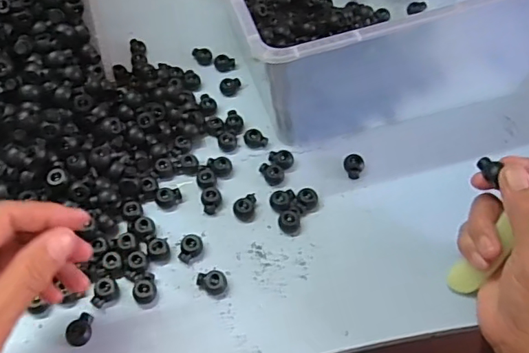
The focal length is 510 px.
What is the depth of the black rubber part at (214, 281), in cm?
38.2
